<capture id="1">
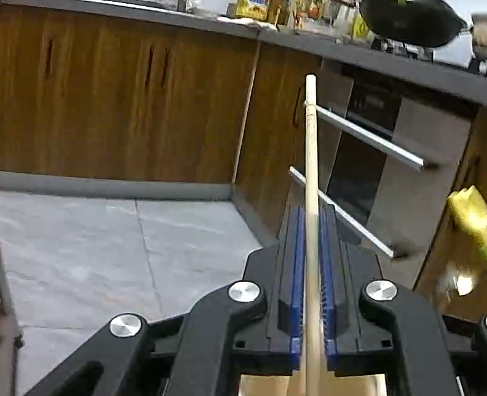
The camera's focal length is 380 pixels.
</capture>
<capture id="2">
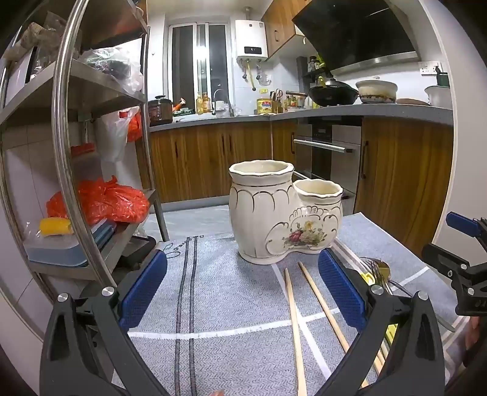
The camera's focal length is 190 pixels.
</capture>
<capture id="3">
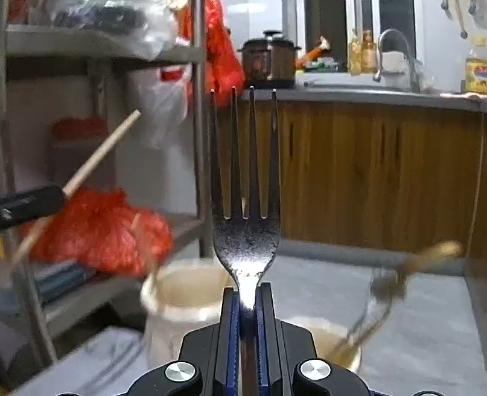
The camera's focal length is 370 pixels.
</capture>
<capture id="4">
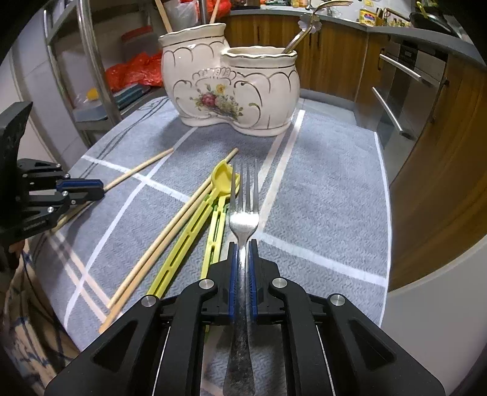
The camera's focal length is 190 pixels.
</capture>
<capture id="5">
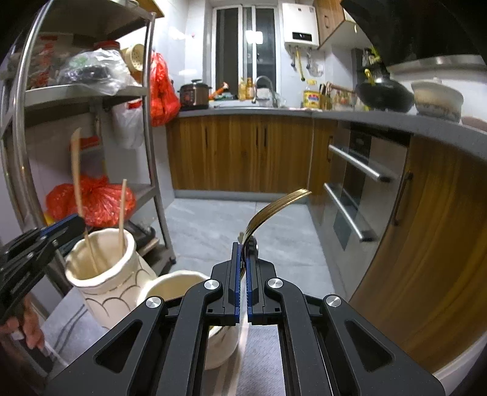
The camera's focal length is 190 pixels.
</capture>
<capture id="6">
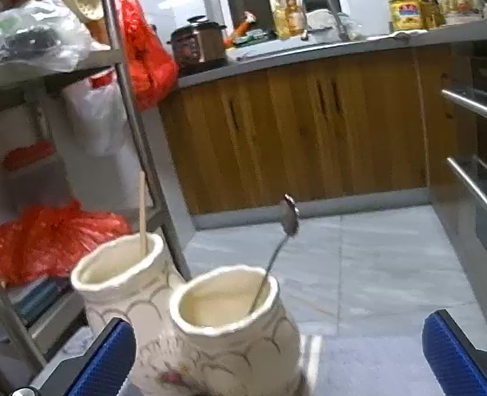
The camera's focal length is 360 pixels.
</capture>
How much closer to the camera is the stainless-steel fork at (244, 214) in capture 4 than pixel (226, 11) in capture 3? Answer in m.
1.62
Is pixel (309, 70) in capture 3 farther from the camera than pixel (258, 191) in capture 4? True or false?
true
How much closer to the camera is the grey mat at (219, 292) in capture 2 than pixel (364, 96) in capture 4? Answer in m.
0.75
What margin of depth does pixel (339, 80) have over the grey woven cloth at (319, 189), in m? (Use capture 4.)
0.95
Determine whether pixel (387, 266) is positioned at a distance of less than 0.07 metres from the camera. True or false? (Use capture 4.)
false
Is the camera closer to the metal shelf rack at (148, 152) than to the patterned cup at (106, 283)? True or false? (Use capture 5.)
false
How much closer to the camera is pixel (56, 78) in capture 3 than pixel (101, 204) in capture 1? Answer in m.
0.65
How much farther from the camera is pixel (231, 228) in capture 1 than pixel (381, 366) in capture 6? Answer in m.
1.31
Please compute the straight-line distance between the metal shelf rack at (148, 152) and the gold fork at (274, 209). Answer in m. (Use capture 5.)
0.75
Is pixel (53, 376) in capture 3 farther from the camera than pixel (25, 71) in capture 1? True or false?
false
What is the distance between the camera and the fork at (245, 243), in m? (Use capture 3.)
0.14
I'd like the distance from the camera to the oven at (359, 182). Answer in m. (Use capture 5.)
0.62
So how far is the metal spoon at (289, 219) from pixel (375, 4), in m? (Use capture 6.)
1.96
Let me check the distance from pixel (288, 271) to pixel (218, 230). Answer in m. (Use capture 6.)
0.61
